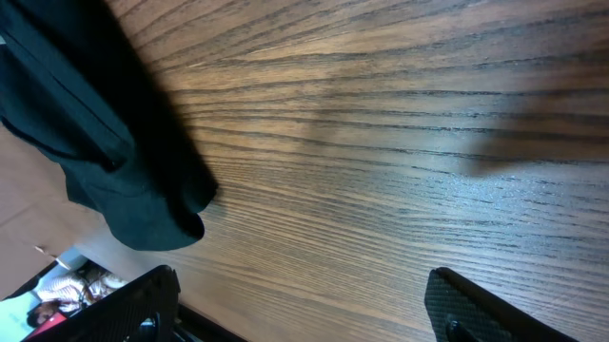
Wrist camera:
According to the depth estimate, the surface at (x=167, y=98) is 17.2 centimetres from the camera.
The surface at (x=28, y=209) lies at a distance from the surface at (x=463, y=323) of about 100.8 centimetres.
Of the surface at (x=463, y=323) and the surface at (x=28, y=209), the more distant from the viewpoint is the surface at (x=28, y=209).
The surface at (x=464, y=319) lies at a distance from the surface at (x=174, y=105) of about 16.5 centimetres.
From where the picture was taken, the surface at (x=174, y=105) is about 17.3 centimetres away.
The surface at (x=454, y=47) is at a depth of 8.4 centimetres.
